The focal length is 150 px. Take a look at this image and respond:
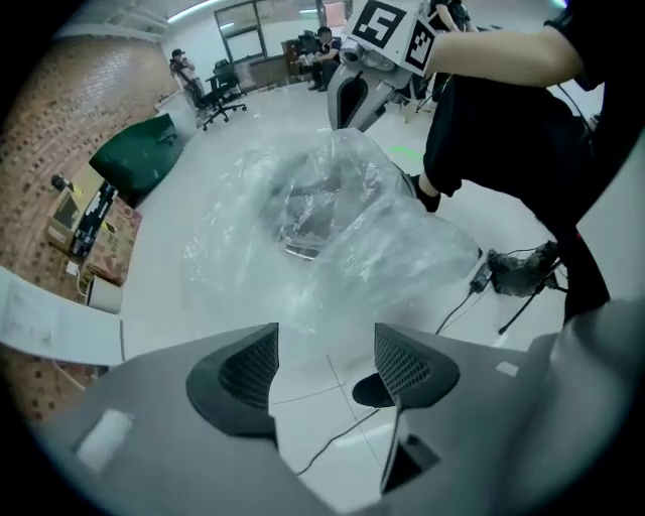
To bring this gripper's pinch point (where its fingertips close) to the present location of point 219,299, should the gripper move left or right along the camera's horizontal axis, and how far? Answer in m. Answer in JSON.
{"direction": "left", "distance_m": 0.389}

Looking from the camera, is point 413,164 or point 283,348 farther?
point 413,164

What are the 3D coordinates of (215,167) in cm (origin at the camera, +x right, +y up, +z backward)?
(-78.3, 60.8, -86.9)

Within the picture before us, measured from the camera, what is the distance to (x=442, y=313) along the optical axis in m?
0.387

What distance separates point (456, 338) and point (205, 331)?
2.768 ft

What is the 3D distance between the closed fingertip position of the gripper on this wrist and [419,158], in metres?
1.007

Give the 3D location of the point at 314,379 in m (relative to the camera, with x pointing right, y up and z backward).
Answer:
(-0.026, -0.354, -0.350)

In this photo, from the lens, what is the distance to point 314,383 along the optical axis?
0.344 m

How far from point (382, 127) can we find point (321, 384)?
1.475m

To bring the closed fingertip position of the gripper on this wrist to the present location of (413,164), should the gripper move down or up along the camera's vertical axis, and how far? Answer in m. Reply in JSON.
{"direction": "up", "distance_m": 0.530}

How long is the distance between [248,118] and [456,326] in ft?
7.892

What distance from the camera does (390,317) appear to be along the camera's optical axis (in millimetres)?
406

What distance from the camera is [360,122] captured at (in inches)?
6.48

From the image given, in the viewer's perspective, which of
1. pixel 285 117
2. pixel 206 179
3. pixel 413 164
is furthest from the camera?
pixel 285 117

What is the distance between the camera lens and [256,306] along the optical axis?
455mm

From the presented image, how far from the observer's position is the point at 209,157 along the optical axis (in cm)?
97.3

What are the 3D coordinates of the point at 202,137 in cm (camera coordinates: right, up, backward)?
(-154.7, 145.8, -132.9)

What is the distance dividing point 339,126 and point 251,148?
1.065 metres

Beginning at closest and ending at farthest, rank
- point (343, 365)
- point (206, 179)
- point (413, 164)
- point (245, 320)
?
point (343, 365), point (245, 320), point (413, 164), point (206, 179)

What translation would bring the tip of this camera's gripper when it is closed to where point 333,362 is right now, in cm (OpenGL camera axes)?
(1.6, -25.1, -25.6)

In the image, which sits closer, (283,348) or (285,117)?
(283,348)

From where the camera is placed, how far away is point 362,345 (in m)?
0.378

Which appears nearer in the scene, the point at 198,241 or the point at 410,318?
the point at 410,318

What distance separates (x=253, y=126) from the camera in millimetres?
1137

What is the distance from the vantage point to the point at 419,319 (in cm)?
39.2

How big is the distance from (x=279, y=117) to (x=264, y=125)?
0.196m

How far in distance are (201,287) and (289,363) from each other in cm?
44.7
